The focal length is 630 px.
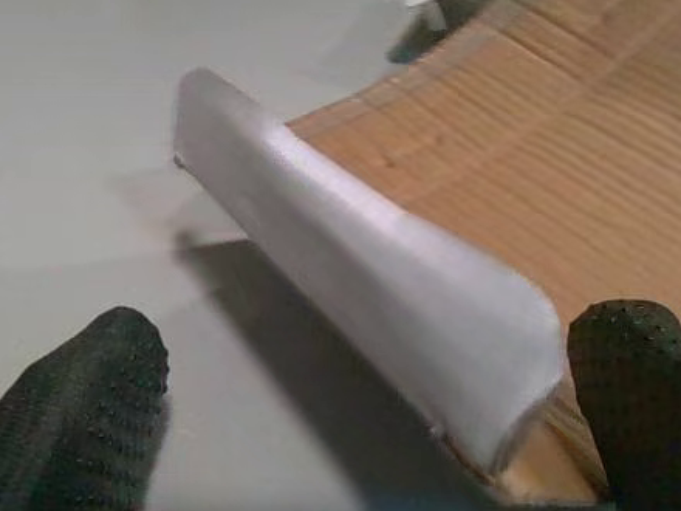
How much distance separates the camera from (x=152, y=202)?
0.600 ft

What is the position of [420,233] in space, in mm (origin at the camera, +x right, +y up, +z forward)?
(10, 3, 83)

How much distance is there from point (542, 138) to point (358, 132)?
2.12 inches

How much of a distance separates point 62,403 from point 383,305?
40 mm

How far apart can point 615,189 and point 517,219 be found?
0.096ft

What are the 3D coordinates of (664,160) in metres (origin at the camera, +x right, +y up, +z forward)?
(0.087, 0.026, 0.176)

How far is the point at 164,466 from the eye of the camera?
109 mm

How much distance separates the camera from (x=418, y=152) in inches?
7.35

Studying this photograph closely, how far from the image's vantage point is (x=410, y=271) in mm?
80

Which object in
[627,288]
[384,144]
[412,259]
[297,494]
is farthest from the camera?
[384,144]

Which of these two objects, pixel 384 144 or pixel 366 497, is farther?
pixel 384 144

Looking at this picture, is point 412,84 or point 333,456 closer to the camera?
point 333,456

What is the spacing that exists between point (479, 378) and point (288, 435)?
47mm

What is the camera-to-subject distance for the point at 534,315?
3.19 inches

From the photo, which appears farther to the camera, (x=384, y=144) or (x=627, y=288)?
(x=384, y=144)

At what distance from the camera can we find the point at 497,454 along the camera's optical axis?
0.083m

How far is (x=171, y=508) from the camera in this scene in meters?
0.103

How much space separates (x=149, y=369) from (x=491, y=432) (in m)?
0.049

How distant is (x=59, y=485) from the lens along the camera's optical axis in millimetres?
63

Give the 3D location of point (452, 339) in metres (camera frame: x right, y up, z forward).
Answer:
(0.014, -0.011, 0.080)

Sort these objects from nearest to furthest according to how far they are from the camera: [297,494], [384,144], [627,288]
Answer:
[297,494] → [627,288] → [384,144]

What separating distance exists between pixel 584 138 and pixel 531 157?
1.8cm

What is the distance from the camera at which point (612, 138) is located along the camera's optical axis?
0.607 feet
